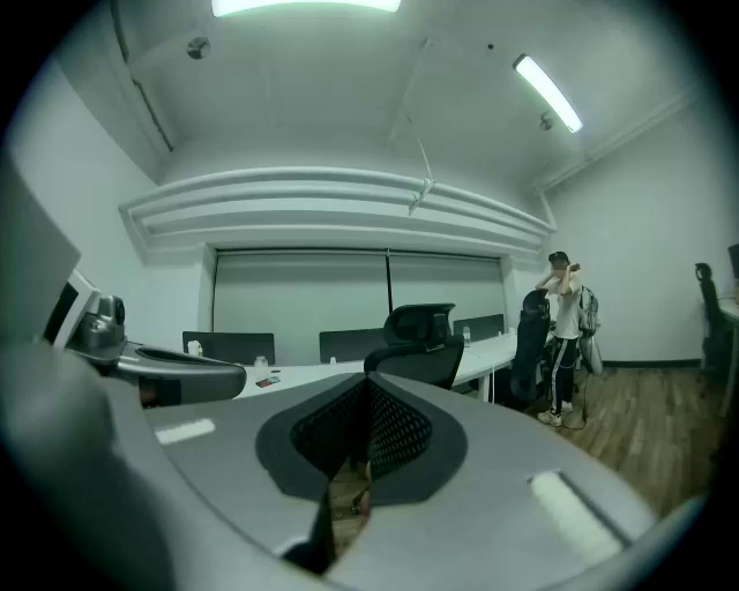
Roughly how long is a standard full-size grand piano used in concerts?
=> About 2.7 metres (9 feet)
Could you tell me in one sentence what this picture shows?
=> A fisheye view past a grey gripper shows an office with a long white desk, dark monitors, black office chairs and a person standing on the right with hands raised to their face.
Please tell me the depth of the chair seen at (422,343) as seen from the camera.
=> 0.62 meters
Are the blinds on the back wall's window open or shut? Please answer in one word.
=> Shut
